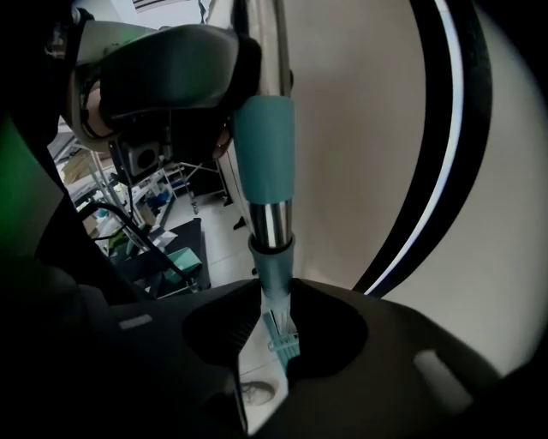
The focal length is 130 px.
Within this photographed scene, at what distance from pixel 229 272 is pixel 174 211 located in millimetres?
1831

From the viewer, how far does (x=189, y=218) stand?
1.63 meters

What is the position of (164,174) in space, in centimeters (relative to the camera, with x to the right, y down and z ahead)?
(-225.3, -86.7, 208.5)

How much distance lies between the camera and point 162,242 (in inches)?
36.59

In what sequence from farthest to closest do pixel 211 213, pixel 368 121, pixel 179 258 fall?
1. pixel 211 213
2. pixel 179 258
3. pixel 368 121

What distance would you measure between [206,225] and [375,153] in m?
1.64

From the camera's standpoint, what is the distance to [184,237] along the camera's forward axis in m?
1.04

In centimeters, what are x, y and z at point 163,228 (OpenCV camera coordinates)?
(-161.1, 16.4, 152.2)

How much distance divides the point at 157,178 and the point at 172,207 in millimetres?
621

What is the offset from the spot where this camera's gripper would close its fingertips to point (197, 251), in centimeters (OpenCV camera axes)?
(-60.1, 21.5, 79.1)

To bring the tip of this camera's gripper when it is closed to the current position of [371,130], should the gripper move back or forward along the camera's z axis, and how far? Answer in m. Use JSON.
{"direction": "back", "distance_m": 0.033}

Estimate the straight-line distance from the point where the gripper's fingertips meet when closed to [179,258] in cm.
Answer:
102.4

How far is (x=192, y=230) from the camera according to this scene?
3.692 feet

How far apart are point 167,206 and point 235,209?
4.619 ft

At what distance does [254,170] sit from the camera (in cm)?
6.3

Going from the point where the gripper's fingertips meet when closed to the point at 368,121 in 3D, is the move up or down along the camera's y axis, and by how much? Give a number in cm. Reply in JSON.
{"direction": "up", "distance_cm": 12.5}

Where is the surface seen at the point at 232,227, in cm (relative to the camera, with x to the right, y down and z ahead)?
(-46.1, 11.2, 133.6)

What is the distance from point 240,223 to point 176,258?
25.99 inches

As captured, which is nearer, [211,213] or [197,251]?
[197,251]

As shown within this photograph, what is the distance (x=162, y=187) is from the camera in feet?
6.49

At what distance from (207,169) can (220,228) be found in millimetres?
794

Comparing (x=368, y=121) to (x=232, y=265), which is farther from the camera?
(x=232, y=265)

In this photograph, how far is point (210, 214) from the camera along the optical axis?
162.1 centimetres

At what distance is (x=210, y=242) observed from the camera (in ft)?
3.91

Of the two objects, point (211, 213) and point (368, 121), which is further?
point (211, 213)

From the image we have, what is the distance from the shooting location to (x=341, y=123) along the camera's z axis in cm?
9.2

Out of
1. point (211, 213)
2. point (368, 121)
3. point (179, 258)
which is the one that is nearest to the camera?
point (368, 121)
